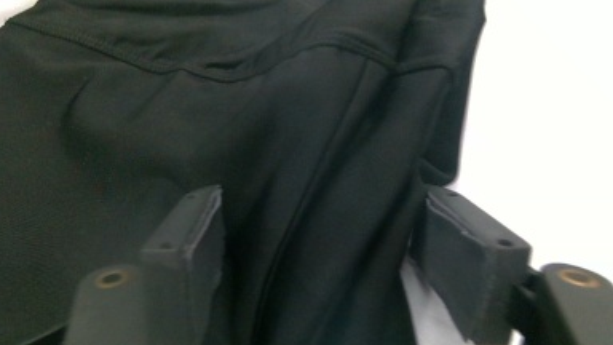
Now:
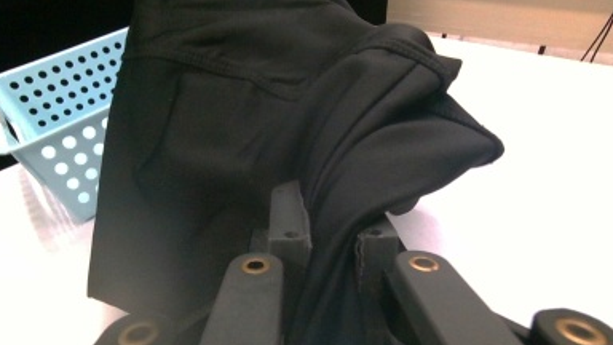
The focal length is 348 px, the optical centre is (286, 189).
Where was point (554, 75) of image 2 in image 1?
out of view
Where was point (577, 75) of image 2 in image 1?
out of view
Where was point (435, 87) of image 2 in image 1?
moved
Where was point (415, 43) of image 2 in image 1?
moved
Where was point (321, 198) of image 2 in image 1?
moved
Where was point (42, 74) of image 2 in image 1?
out of view
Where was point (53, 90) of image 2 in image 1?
out of view
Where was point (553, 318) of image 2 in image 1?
on the gripper
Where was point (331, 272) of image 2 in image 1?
moved
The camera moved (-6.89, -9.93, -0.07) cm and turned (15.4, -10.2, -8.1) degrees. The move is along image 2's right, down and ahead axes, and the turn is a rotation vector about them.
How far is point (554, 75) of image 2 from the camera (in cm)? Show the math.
Same point in image 1: out of view, so can't triangulate
Estimated depth: about 35.7 cm
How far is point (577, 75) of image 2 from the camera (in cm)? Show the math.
Same point in image 1: out of view, so can't triangulate
Estimated depth: about 35.2 cm
